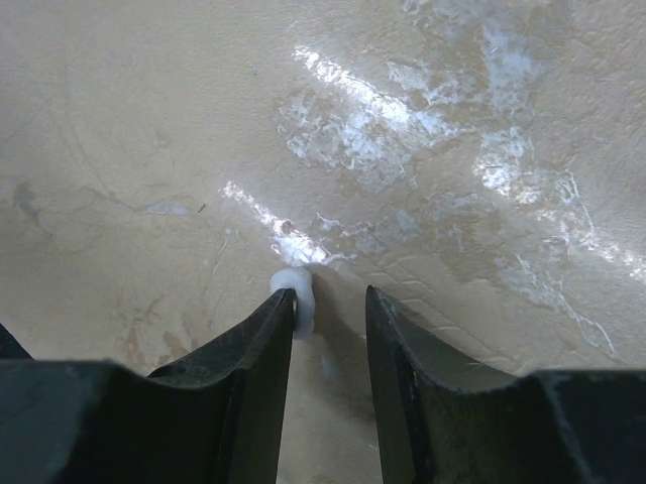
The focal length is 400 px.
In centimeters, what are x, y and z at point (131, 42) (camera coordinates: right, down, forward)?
(-9.3, -9.6, 18.3)

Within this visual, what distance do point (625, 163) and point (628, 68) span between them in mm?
30

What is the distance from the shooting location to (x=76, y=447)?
0.03 metres

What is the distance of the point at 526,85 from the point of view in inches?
5.23

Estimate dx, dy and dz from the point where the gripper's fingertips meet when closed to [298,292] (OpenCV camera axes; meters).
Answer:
(-0.011, -0.001, 0.005)

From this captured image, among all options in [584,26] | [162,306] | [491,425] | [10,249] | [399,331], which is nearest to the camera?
[491,425]

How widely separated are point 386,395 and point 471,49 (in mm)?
119

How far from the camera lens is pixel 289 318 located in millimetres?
130

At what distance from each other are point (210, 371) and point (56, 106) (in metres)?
0.20

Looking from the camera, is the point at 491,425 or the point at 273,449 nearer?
the point at 491,425

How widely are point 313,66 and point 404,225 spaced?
7.2 cm

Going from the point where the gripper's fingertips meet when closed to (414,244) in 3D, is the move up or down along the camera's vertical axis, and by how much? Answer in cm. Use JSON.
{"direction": "up", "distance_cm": 1.9}

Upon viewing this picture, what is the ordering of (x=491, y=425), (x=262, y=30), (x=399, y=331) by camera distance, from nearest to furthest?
(x=491, y=425) < (x=399, y=331) < (x=262, y=30)

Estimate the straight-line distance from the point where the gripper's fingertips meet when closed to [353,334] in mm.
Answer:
20

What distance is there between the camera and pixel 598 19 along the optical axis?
0.13 metres

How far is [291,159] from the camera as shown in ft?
0.53

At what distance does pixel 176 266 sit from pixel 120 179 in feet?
0.17

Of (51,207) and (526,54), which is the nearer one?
(526,54)

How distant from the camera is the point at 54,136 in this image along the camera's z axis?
7.90 inches

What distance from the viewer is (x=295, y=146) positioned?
0.525 ft

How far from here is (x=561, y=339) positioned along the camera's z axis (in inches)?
5.26

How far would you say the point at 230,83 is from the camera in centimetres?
16.8

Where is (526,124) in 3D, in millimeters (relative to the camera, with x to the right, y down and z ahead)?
(66, -42, 134)

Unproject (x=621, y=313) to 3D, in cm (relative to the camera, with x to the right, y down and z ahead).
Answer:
(9.5, 2.1, 12.8)

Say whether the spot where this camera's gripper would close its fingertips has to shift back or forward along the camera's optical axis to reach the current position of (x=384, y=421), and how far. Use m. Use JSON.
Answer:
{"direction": "back", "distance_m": 0.054}

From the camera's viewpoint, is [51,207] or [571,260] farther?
[51,207]

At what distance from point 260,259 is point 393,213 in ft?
0.19
